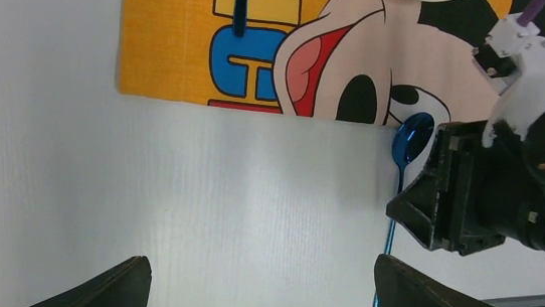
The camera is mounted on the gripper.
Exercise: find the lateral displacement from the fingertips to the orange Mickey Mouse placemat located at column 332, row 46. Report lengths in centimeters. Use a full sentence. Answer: Taken left-right from the claw, the orange Mickey Mouse placemat is located 6 cm to the right.
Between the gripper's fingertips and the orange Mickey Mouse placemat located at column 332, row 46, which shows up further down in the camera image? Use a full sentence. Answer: The gripper's fingertips are further down in the camera image.
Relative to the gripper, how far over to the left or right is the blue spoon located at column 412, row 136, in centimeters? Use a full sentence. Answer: In the left-right direction, the blue spoon located at column 412, row 136 is displaced from the claw by 14 cm to the right.
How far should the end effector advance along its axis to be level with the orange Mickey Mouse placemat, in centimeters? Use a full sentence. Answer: Along the gripper's pointing direction, the orange Mickey Mouse placemat lies ahead of the fingertips by 25 cm.
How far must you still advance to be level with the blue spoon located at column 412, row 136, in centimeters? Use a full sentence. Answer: For the fingertips to be even with the blue spoon located at column 412, row 136, the arm must advance 21 cm.
